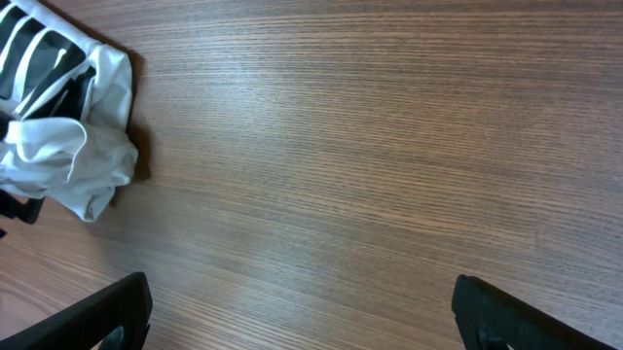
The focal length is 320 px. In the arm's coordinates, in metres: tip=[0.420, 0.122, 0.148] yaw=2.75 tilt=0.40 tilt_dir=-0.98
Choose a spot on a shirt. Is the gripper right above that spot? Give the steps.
Shirt: pixel (68, 157)
Spot straight below the gripper: (377, 179)
Error right in the image ≈ -0.281 m
Error up in the image ≈ 0.006 m
Image right, in the arm's axes = (cos(yaw), sin(yaw)) = (cos(2.75), sin(2.75)) = (-0.924, 0.382)
Image up, in the arm's axes = (-sin(yaw), cos(yaw)) = (-0.382, -0.924)
Move = error right × image right + error up × image up = -0.281 × (-0.924, 0.382) + 0.006 × (-0.382, -0.924) = (0.257, -0.113) m
Goal = tip + move = (0.420, 0.122) + (0.257, -0.113) = (0.677, 0.009) m
Distance to move = √(0.257² + (-0.113)²) = 0.281 m
Lined up (within 0.02 m)? 0.281 ≥ 0.02, so no
